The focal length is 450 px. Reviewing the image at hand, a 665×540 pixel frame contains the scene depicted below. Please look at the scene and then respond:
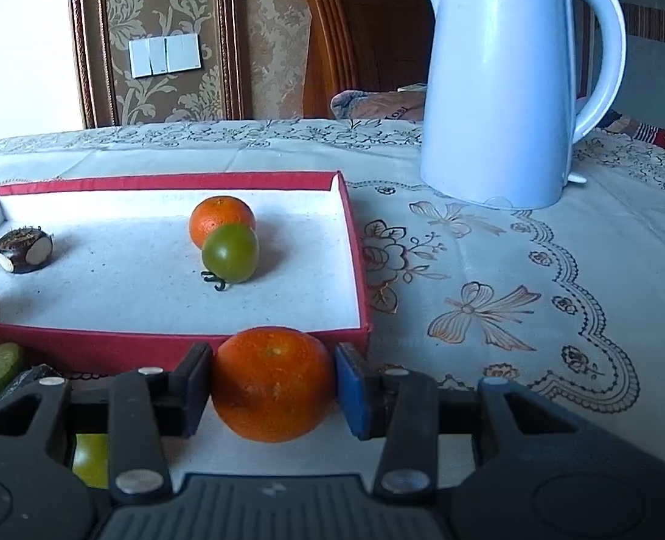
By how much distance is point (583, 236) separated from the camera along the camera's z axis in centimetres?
33.2

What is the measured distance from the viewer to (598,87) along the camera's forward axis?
36.4 centimetres

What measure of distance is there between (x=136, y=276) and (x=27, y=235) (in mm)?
93

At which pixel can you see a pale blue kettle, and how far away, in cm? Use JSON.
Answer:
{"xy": [505, 81], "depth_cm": 34.2}

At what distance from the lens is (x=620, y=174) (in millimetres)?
479

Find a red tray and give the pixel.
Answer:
[350,246]

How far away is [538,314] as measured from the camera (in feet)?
0.801

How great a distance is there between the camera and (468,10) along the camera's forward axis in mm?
330

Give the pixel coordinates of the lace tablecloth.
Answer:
[560, 318]

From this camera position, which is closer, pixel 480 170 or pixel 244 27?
pixel 480 170

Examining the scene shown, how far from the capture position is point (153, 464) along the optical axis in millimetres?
60

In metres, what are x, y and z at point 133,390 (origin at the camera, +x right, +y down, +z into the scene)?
(-0.039, 0.025, 0.082)

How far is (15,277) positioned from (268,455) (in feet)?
0.757

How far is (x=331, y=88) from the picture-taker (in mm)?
1181

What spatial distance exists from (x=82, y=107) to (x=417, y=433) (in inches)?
40.54

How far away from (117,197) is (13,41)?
76.9 cm

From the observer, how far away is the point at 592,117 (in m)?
0.373

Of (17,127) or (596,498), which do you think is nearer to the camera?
(596,498)

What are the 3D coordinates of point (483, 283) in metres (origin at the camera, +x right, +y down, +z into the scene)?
(0.095, 0.009, 0.273)

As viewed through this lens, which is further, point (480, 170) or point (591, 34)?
point (591, 34)
